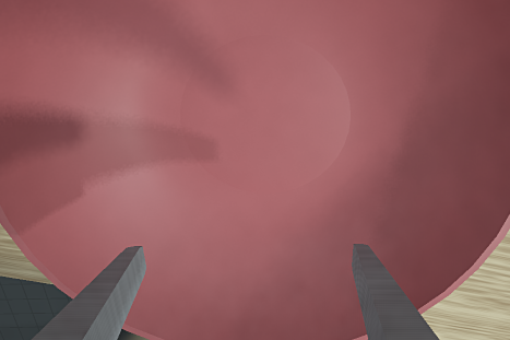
Input: how far is the spot at pixel x=433, y=102 off the gripper centerline, left or right?
1: left 6.8 cm
2: right 6.8 cm
Output: 2
Input: How much distance separates the camera from the bowl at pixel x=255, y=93?
1: 23.5 cm
2: 14.4 cm
Output: 2
Input: Need to align with the spot at pixel x=150, y=94: what's my horizontal and vertical correction?
1: left 4.3 cm and up 3.4 cm
2: left 4.3 cm and down 3.4 cm
3: right 4.3 cm and up 3.4 cm
4: right 4.3 cm and down 3.4 cm
Output: 1
Input: Can you tell how far the spot at pixel x=433, y=102 is from the camera?
1: 20.5 cm
2: 13.4 cm
Output: 2
Input: from the fingertips, is the spot at pixel x=309, y=188 under 10 cm away
1: No
2: Yes
Output: 2
Input: Tell me whether the hand should shift up or down, as the wrist camera sees it, to point at the bowl.
1: down
2: up
Output: 2
Input: Estimate the distance between the camera and the spot at pixel x=150, y=94.
1: 25.5 cm
2: 14.2 cm
Output: 2
